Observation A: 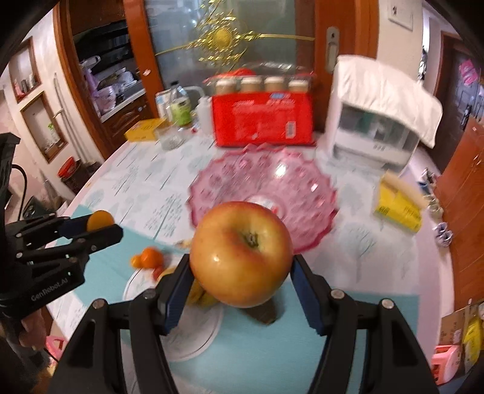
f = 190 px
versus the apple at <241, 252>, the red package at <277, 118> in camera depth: farther
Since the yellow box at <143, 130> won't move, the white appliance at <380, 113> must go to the left in the image to meet it.
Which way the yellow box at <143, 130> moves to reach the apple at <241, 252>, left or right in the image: right.
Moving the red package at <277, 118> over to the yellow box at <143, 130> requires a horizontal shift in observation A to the left.
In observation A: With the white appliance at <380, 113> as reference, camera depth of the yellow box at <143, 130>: farther.
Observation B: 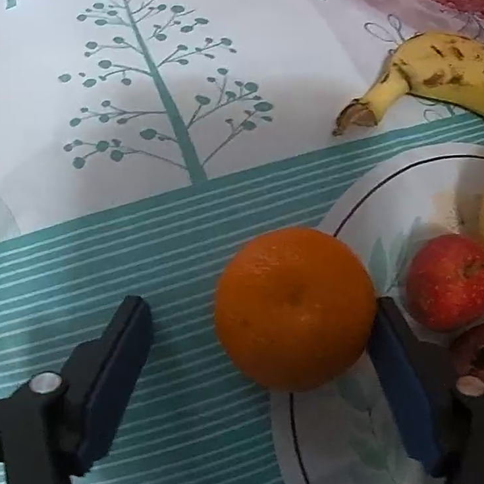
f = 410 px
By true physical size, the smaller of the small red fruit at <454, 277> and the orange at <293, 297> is the small red fruit.
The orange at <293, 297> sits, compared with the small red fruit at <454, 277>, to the left in the photo.
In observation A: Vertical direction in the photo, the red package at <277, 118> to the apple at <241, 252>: down.
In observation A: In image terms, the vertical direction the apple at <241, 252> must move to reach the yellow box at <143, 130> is up.
